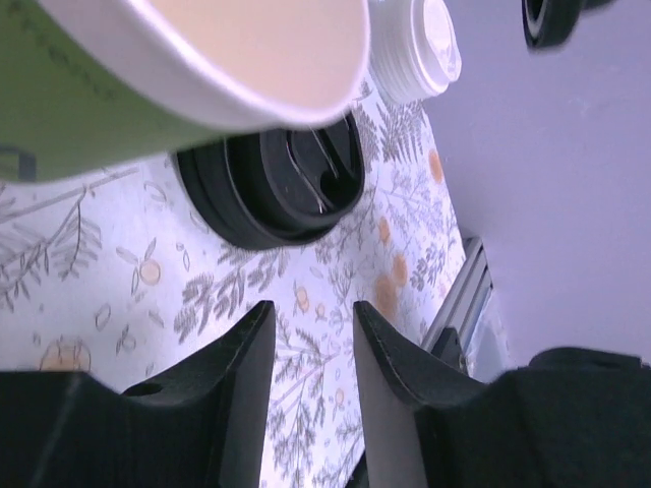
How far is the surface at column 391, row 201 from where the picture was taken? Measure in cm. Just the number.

38.0

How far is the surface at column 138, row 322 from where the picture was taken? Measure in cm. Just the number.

16.5

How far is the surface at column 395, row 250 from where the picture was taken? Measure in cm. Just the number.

37.1

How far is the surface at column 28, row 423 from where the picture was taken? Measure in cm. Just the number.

3.1

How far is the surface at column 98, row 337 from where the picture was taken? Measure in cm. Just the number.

15.1

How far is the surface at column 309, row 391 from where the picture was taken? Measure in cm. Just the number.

24.5

